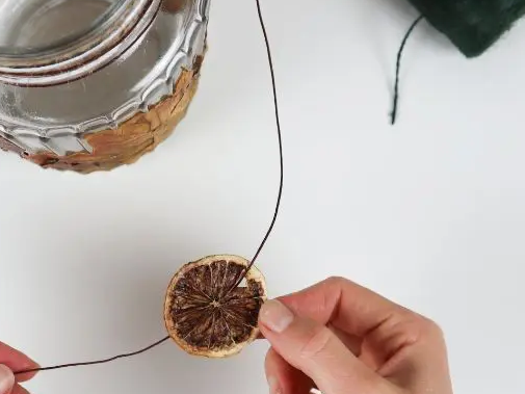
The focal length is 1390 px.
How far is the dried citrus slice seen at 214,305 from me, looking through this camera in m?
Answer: 0.624 metres
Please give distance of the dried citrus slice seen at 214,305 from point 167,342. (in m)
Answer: 0.033 metres
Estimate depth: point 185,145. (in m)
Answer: 0.648 metres
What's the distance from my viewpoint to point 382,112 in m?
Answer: 0.649 metres
